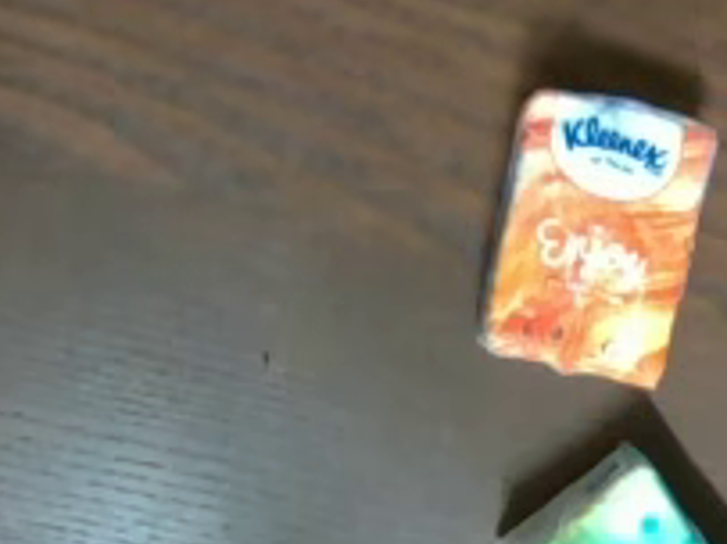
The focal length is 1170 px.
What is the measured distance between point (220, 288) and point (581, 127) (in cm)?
11.1

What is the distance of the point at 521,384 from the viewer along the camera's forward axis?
1.130 ft

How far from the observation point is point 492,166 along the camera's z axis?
1.111ft

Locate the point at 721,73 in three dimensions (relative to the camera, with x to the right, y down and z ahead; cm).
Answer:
(10.6, -5.9, 33.7)

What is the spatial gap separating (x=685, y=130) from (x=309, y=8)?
0.355 feet

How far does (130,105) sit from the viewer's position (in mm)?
337

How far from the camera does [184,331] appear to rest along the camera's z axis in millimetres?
343

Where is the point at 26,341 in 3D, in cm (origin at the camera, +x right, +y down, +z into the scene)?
(-9.0, 2.0, 34.3)

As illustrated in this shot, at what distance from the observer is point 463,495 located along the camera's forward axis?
1.140 ft

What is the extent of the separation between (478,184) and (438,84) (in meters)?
0.030

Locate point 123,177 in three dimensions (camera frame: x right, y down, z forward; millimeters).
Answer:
(-63, -25, 339)

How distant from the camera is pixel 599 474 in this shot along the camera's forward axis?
12.99 inches

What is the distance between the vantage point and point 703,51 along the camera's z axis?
336mm

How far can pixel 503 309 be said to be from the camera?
1.031 feet

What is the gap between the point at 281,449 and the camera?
34.6 centimetres

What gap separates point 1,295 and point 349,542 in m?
0.118

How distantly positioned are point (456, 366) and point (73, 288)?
108 mm
